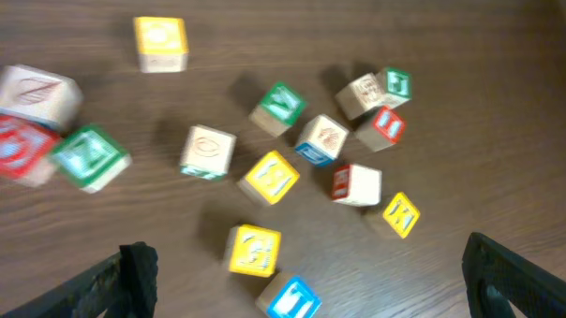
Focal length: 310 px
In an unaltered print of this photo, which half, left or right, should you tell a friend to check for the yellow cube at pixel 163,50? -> Left.
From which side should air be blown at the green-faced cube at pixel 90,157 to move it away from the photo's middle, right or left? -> Right.
